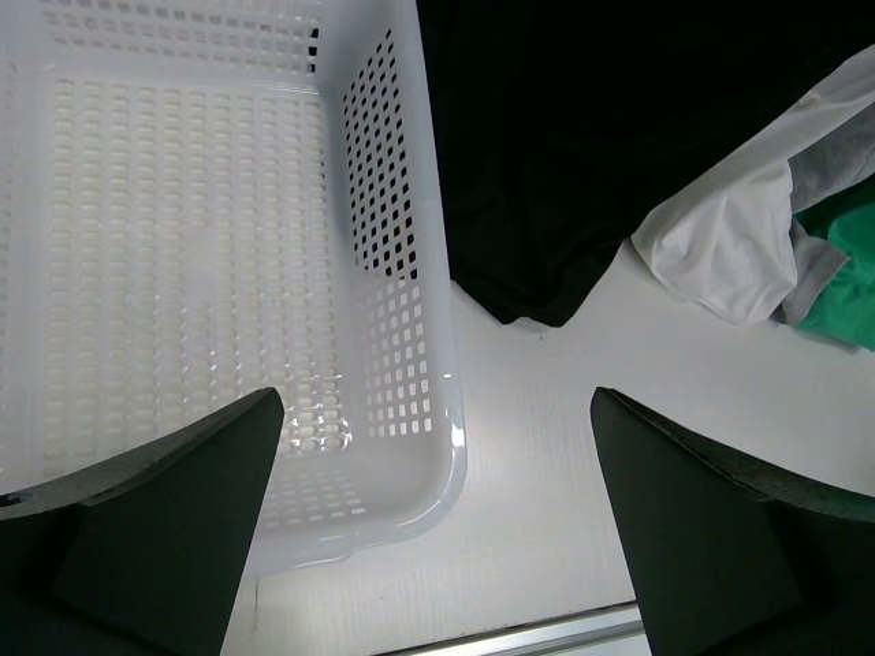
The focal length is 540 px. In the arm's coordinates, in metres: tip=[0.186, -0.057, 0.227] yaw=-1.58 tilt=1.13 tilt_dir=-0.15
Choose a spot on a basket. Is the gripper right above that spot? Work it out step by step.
Basket: at (223, 226)
Spot straight below the gripper: (342, 434)
Gap right in the picture ≈ -0.086 m
Gap up in the picture ≈ 0.137 m
Picture right, in the arm's axes = (cos(yaw), sin(yaw)) = (cos(-1.58), sin(-1.58)) = (-0.009, -1.000)
Picture up, in the arm's axes = (-sin(yaw), cos(yaw)) = (1.000, -0.009)
Move = gap right * picture right + gap up * picture up = -0.086 * (-0.009, -1.000) + 0.137 * (1.000, -0.009) = (0.138, 0.085) m
Target = tip + move = (0.186, -0.057) + (0.138, 0.085) = (0.324, 0.028) m
Distance to move = sqrt(0.138^2 + 0.085^2) = 0.162 m
Lined up (within 0.02 m)? 0.162 >= 0.02, so no
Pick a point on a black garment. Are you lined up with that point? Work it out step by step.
Black garment: at (579, 115)
Spot straight below the gripper: (342, 434)
Gap right in the picture ≈ 0.135 m
Gap up in the picture ≈ 0.205 m
Picture right, in the arm's axes = (cos(yaw), sin(yaw)) = (cos(-1.58), sin(-1.58)) = (-0.009, -1.000)
Picture up, in the arm's axes = (-sin(yaw), cos(yaw)) = (1.000, -0.009)
Move = gap right * picture right + gap up * picture up = 0.135 * (-0.009, -1.000) + 0.205 * (1.000, -0.009) = (0.204, -0.137) m
Target = tip + move = (0.186, -0.057) + (0.204, -0.137) = (0.390, -0.194) m
Distance to move = sqrt(0.204^2 + (-0.137)^2) = 0.246 m
Lined up (within 0.02 m)? 0.246 >= 0.02, so no
